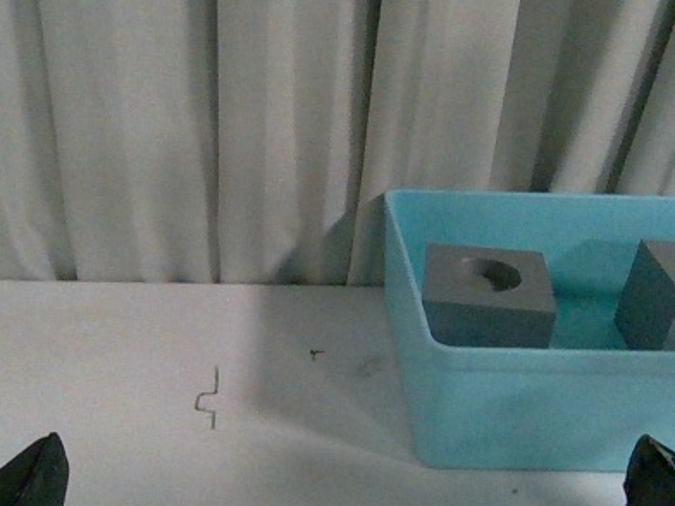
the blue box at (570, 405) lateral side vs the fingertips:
right
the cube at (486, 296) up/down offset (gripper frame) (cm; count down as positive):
16.4
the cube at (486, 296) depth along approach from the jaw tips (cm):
33.0
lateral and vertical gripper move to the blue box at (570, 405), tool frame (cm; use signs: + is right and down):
(17.5, 19.5)
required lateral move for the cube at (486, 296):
right
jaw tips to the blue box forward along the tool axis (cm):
25.1
